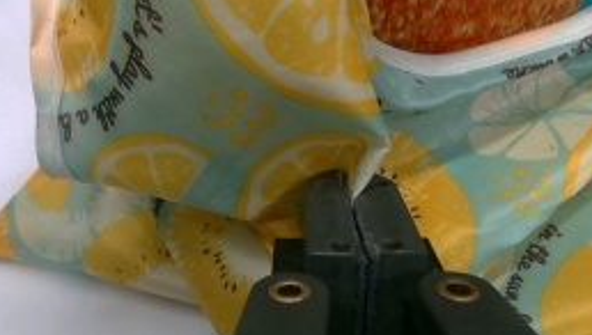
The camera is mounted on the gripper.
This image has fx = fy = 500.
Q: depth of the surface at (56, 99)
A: 9.4cm
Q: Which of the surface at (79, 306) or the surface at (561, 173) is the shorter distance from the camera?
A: the surface at (561, 173)
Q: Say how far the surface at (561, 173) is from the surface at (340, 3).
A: 7.8cm
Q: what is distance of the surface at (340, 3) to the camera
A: 8.3cm
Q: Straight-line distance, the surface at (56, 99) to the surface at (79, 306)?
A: 7.7cm
